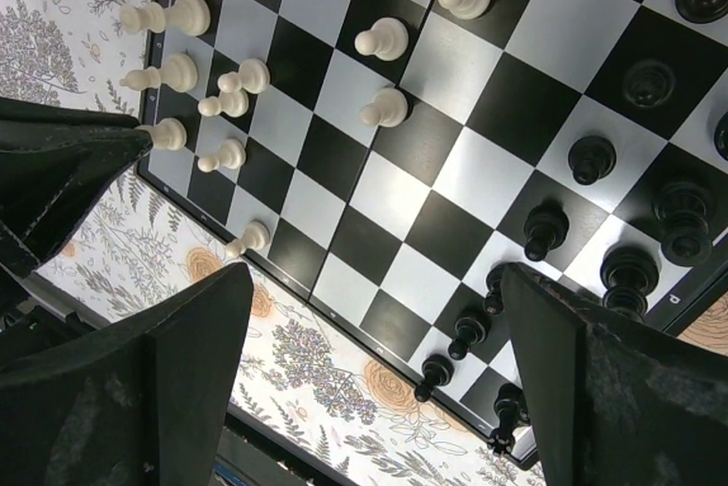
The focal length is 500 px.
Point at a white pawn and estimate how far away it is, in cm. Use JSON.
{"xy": [383, 41], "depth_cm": 18.3}
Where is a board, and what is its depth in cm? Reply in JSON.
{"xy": [392, 221], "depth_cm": 22.9}
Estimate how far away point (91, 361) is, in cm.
7.5
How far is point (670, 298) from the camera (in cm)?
18.2
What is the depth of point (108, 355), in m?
0.08
